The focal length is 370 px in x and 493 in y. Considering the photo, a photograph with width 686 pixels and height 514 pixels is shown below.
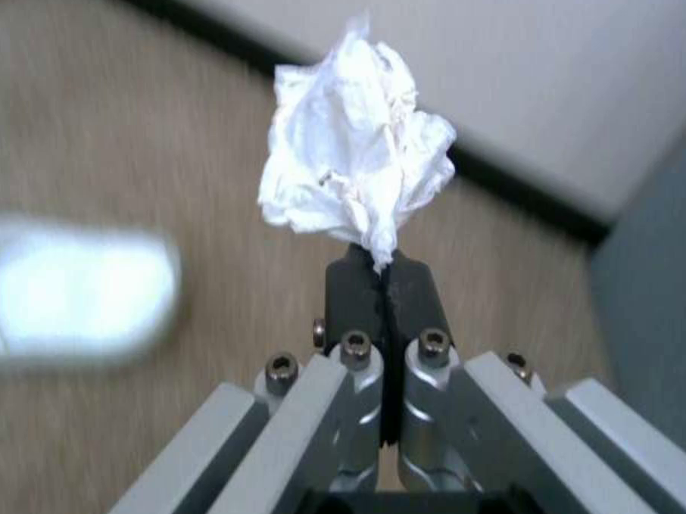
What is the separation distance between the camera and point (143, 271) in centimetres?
30.1

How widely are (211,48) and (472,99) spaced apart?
0.371 meters

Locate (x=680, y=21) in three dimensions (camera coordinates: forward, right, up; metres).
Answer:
(0.378, 0.337, 0.177)

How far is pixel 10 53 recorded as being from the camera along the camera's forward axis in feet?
1.494

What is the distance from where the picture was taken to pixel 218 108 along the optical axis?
1.689 ft

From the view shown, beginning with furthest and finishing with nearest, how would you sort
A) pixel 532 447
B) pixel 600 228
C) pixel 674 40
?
pixel 600 228 → pixel 674 40 → pixel 532 447

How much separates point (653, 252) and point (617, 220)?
76mm

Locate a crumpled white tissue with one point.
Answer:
(357, 168)

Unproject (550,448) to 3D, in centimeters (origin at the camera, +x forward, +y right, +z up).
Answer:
(6.1, 3.4, -2.3)

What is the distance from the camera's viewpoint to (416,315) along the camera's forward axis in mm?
103

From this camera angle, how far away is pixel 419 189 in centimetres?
12.8

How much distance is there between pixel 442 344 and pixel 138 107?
504 mm

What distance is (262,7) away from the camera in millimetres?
492

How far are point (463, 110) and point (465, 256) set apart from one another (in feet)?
0.468

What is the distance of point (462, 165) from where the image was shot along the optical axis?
0.518m

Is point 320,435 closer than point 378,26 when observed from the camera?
Yes

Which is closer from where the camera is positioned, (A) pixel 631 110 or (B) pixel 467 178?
(A) pixel 631 110

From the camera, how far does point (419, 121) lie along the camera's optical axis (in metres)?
0.131
